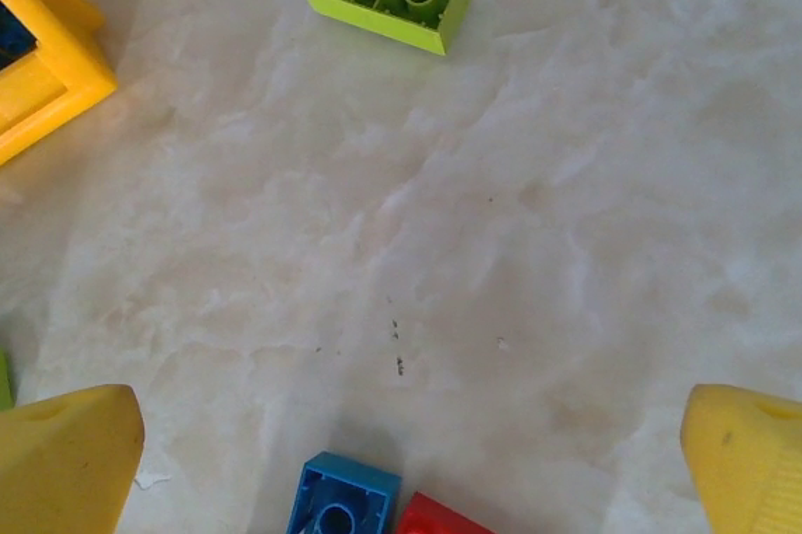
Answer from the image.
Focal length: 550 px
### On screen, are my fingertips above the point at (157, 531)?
Yes.

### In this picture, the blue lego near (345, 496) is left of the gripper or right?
It's left for the blue lego near (345, 496).

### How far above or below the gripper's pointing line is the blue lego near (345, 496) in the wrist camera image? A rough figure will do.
Offset is 0.10 metres down.

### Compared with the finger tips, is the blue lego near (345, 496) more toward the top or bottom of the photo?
The blue lego near (345, 496) is nearer the bottom of the photo than the finger tips.

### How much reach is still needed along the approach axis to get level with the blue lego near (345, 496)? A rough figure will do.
Still 0.06 metres.

